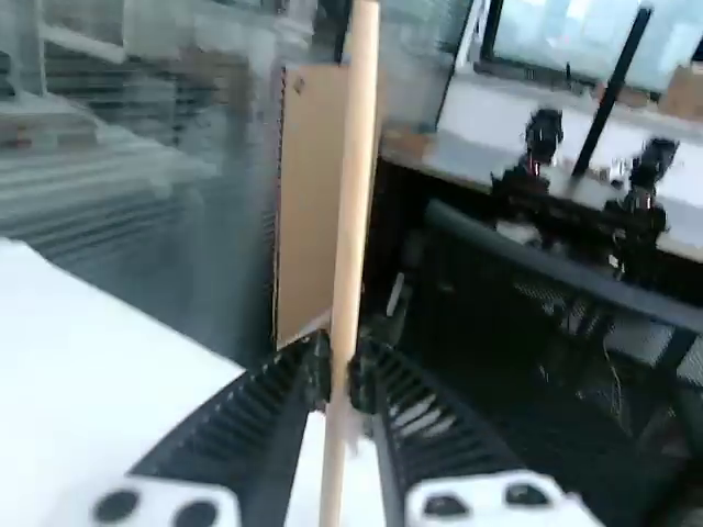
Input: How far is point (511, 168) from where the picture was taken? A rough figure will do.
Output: Close to 112 cm.
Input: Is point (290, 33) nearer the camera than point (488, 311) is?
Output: no
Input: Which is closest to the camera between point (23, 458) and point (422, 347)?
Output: point (23, 458)
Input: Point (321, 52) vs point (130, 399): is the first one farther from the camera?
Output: yes
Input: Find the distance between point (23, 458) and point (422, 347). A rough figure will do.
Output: They're about 45 cm apart.
